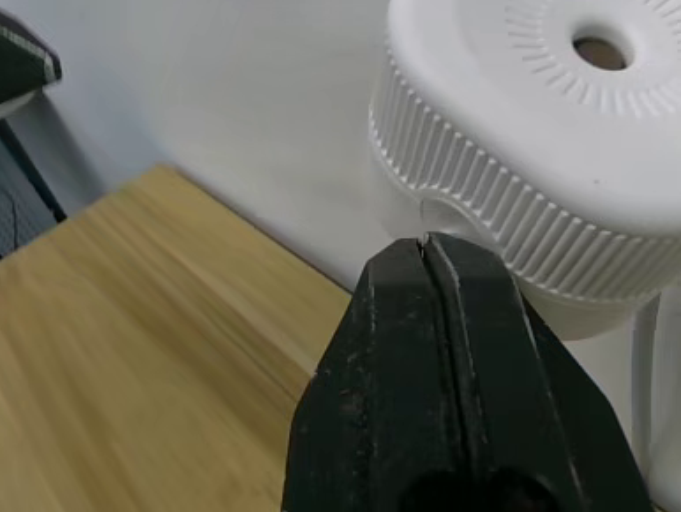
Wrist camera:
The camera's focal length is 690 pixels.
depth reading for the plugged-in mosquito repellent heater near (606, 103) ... 9 cm.
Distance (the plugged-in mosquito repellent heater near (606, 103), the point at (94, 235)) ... 49 cm.
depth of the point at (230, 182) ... 55 cm.
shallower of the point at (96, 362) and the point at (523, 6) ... The point at (523, 6).
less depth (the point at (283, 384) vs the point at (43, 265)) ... The point at (283, 384).
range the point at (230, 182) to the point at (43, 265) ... 15 cm.
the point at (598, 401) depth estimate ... 7 cm.
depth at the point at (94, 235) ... 53 cm.
